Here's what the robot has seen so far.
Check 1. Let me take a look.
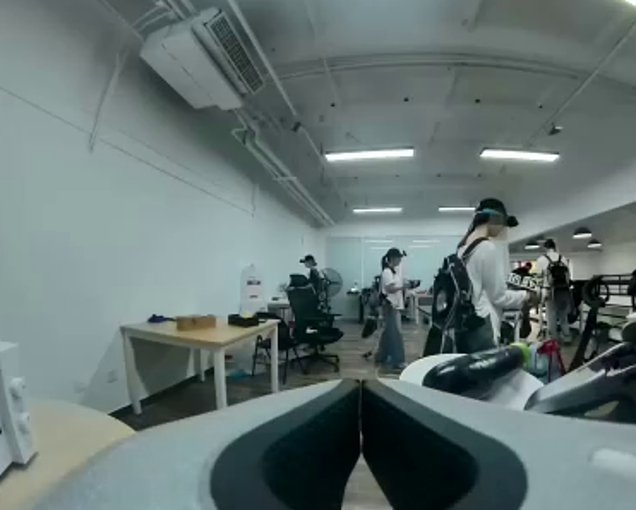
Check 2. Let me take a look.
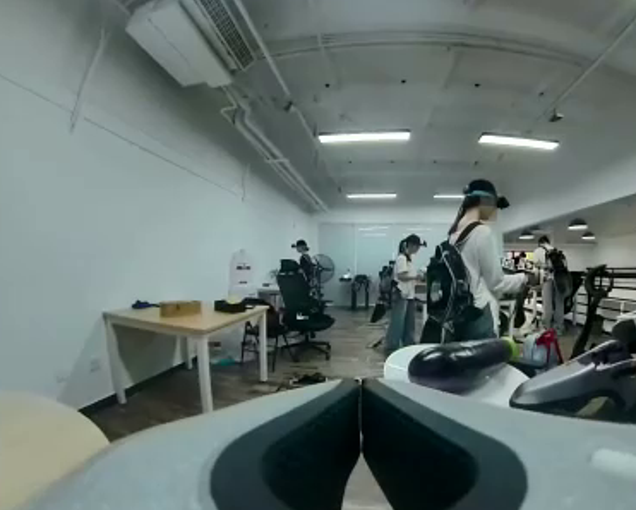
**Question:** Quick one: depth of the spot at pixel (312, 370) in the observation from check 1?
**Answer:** Around 3.06 meters

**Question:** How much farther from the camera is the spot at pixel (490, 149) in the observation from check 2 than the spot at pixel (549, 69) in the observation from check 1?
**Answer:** 2.83 meters

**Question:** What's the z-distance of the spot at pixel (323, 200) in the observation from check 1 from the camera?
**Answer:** Around 6.40 meters

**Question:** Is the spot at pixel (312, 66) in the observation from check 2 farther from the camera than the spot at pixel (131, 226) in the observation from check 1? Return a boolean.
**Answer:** True

